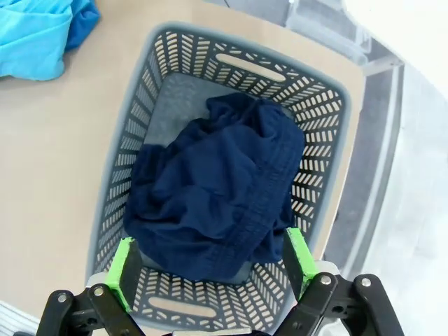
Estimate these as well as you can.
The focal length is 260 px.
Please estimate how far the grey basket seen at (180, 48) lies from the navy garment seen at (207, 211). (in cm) 17.7 cm
